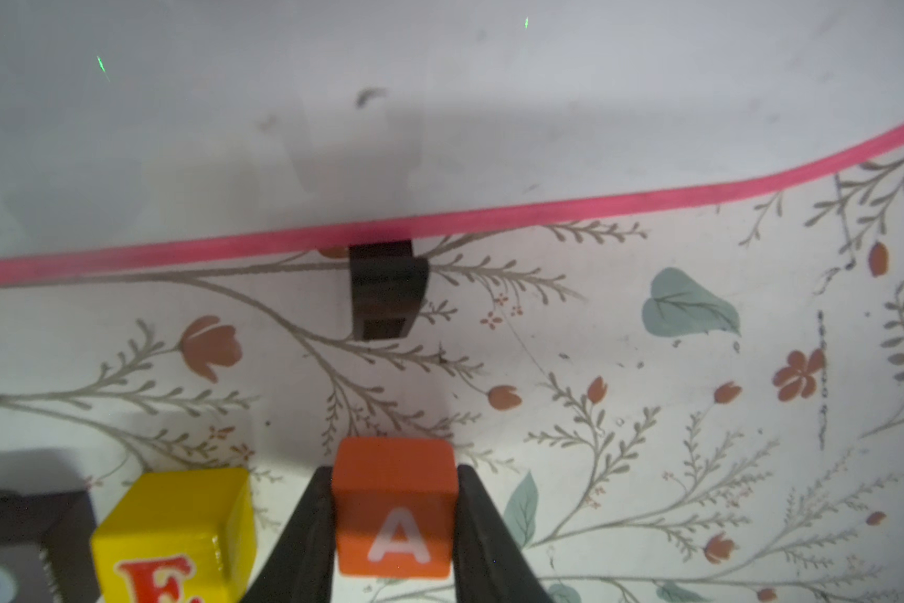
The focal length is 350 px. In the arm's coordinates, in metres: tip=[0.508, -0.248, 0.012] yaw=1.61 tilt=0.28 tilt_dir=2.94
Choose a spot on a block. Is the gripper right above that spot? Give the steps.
Block: pixel (394, 477)
Spot straight below the gripper: (404, 484)
Offset right in the picture ≈ -0.003 m
Offset up in the picture ≈ 0.009 m
Picture right, in the arm's axes = (cos(yaw), sin(yaw)) = (cos(1.61), sin(1.61)) = (-0.039, 0.999)
Picture up, in the arm's axes = (-sin(yaw), cos(yaw)) = (-0.999, -0.039)
Move = offset right × picture right + offset up × picture up = -0.003 × (-0.039, 0.999) + 0.009 × (-0.999, -0.039) = (-0.009, -0.003) m
Target = tip + move = (0.508, -0.248) + (-0.009, -0.003) = (0.499, -0.251) m
Distance to move = √((-0.009)² + (-0.003)²) = 0.009 m
Lined up (within 0.02 m)? 0.009 < 0.02, so yes
